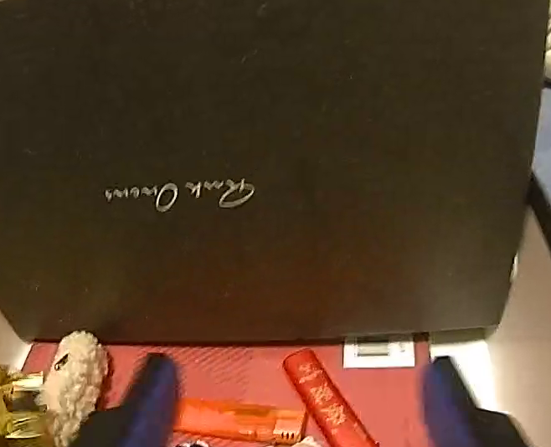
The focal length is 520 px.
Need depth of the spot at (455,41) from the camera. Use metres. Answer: Roughly 0.169 metres.
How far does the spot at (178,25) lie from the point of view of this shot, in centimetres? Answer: Roughly 17.7 centimetres.
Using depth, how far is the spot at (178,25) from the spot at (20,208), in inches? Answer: Roughly 5.2 inches.
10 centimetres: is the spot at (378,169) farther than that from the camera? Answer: Yep.
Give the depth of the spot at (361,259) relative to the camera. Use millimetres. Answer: Roughly 241 millimetres.
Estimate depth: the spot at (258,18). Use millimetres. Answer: Roughly 173 millimetres.
